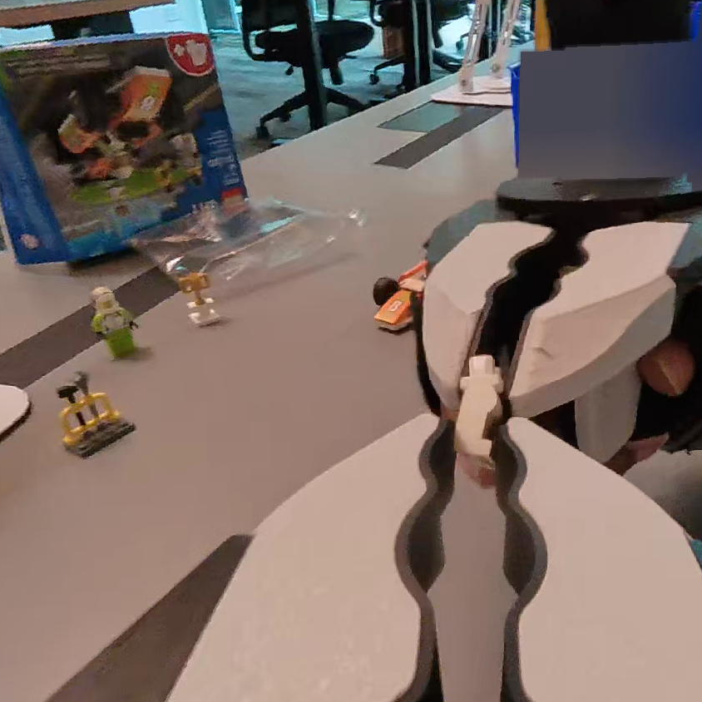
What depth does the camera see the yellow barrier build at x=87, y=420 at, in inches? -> About 16.1 in from the camera.
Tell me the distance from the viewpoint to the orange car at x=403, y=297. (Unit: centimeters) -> Depth: 47.7 cm.
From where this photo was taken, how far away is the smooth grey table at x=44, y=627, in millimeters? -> Roughly 280 mm from the viewpoint.
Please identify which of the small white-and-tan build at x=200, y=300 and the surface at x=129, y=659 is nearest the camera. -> The surface at x=129, y=659 is in front.
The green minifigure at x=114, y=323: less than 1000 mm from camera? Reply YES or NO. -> YES.
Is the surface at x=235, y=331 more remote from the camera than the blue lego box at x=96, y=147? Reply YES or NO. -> NO.
